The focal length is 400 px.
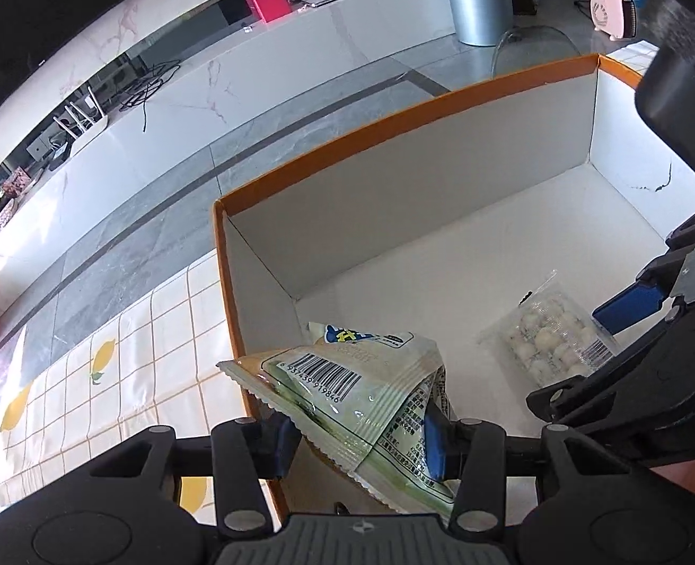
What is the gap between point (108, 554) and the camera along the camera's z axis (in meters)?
0.043

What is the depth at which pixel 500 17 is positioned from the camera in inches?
46.36

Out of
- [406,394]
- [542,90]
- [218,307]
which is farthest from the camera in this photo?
[218,307]

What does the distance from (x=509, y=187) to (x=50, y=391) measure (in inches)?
20.92

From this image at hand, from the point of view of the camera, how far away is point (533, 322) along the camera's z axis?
0.735 feet

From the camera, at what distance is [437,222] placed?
300 mm

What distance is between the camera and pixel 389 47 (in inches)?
54.81

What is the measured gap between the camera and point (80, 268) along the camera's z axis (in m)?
1.291

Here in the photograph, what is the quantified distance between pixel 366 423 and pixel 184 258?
1086 millimetres

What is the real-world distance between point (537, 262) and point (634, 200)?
10.4cm

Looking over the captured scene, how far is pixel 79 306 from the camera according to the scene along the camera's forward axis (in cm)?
116.2

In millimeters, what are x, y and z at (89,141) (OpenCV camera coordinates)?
(-970, -546, 1189)

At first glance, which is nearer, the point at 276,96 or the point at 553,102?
the point at 553,102

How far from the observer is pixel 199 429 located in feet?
0.899

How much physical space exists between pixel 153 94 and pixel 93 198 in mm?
485

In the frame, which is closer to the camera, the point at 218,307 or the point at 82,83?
the point at 218,307

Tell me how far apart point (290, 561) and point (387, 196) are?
0.802ft

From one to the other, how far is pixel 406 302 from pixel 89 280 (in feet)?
4.476

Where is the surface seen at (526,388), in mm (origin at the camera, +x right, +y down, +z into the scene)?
(107, 63, 215)

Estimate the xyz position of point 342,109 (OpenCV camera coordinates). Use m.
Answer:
(-0.022, -0.587, 1.254)

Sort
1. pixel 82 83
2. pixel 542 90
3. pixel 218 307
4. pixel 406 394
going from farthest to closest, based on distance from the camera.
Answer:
pixel 82 83
pixel 218 307
pixel 542 90
pixel 406 394

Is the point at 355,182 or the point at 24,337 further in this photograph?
the point at 24,337

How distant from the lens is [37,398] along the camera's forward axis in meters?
0.363
